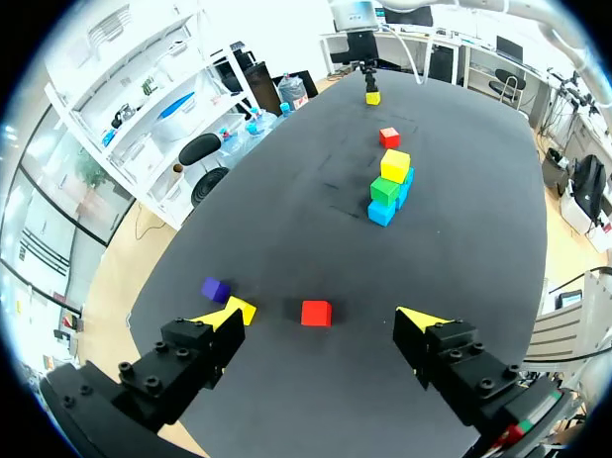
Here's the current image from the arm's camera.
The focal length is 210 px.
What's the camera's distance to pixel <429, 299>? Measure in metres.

Around 0.222 metres.

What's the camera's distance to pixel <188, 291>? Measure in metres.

Around 0.333 metres.

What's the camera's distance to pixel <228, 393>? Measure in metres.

Around 0.224 metres.

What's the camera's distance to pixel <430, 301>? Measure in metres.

Around 0.220 metres.

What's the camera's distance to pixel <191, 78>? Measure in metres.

Around 1.251 metres.

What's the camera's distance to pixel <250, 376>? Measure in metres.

Around 0.233 metres.

